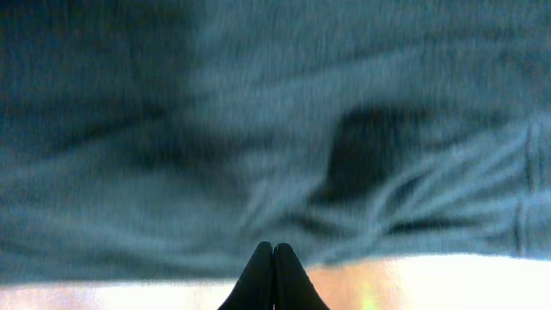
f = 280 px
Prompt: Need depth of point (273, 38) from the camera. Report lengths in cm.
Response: 8.2 centimetres

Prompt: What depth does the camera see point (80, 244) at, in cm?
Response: 13.9 centimetres

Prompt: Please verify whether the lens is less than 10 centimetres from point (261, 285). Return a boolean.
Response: true

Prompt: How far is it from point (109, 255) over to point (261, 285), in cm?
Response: 11.6 centimetres

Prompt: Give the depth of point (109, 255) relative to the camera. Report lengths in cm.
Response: 14.3 centimetres

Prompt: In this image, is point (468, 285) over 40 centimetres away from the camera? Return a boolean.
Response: false

